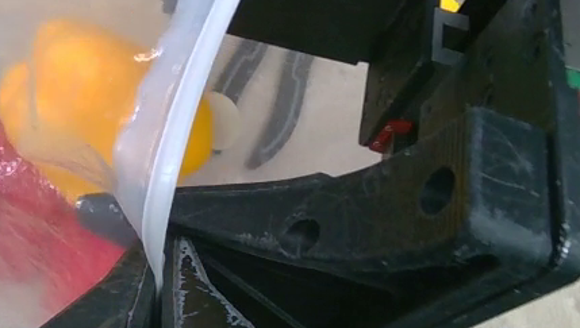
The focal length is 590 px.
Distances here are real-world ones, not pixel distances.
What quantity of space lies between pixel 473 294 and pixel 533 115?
3.2 cm

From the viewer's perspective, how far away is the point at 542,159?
0.316 feet

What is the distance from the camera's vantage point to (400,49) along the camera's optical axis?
0.602 ft

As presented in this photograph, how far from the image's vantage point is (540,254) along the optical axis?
91 mm

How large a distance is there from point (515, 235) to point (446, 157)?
0.054ft

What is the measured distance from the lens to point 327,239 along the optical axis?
0.384 ft

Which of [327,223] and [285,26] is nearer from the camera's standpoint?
[327,223]

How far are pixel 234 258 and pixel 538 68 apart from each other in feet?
0.24

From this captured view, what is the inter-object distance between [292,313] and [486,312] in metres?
0.05

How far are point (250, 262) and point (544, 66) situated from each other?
73 millimetres

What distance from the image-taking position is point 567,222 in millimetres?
91

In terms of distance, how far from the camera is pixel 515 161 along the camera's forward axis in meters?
0.10

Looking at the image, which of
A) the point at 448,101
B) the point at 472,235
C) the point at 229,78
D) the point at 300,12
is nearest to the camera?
the point at 472,235

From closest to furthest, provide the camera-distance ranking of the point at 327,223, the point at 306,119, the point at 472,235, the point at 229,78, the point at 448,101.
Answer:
the point at 472,235 < the point at 327,223 < the point at 448,101 < the point at 229,78 < the point at 306,119

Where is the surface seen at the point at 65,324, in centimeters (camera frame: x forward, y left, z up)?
(8.2, 3.3, -2.4)

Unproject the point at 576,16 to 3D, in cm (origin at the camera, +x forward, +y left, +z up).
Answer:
(11.0, -5.0, 2.6)

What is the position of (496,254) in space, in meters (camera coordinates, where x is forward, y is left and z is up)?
(0.092, -0.030, -0.013)

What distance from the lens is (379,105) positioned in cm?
18.4

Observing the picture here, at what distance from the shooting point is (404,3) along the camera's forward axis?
0.19m

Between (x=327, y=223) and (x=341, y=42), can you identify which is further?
(x=341, y=42)

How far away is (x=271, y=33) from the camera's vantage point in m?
0.21

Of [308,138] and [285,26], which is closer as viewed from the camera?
[285,26]

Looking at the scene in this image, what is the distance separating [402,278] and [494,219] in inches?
1.26
